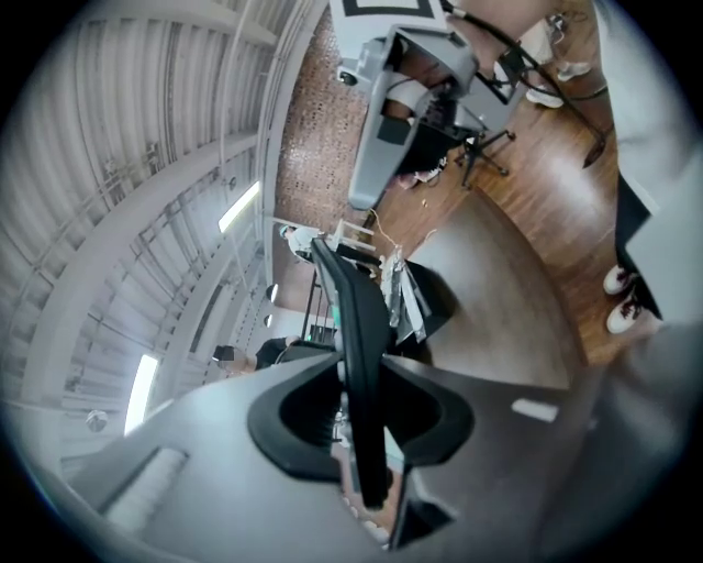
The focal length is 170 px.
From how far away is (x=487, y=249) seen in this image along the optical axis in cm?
36.7

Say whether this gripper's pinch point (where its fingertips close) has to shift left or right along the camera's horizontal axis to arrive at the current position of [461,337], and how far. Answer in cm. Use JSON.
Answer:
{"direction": "right", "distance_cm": 28.0}

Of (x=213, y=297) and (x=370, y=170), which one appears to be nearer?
(x=370, y=170)

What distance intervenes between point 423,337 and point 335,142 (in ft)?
11.167

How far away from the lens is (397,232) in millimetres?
2432

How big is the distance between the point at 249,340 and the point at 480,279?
5.669 m

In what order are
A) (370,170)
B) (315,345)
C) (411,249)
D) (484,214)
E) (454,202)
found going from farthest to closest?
(411,249) → (454,202) → (315,345) → (484,214) → (370,170)

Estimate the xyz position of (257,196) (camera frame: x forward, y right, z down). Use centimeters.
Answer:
(291.6, -196.8, -168.3)

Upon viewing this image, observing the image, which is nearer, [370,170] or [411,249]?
[370,170]

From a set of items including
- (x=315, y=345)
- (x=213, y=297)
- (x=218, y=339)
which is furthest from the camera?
(x=218, y=339)

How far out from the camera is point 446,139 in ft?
0.400

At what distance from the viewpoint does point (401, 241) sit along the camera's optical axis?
7.395 ft

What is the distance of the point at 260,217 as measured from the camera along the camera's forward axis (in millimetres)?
3432

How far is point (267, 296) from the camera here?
411.8 cm

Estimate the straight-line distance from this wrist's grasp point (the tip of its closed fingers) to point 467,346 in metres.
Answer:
0.394

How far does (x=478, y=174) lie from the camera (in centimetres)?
112.2

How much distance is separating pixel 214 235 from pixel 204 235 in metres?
0.297

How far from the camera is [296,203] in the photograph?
350.1 centimetres

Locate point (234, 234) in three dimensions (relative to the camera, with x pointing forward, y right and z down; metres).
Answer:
(2.833, -2.374, -0.867)

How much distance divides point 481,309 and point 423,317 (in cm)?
15.3

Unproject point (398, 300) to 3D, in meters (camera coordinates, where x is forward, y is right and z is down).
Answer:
(0.546, 0.152, 0.077)

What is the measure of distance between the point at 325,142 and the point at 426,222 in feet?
7.853

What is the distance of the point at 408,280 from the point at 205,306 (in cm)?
304.0

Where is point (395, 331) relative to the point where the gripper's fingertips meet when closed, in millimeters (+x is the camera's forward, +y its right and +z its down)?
(411, 132, 123)

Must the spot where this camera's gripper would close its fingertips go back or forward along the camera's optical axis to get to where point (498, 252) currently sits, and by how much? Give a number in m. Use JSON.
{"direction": "forward", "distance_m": 0.224}

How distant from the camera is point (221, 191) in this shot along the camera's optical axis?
208.9cm
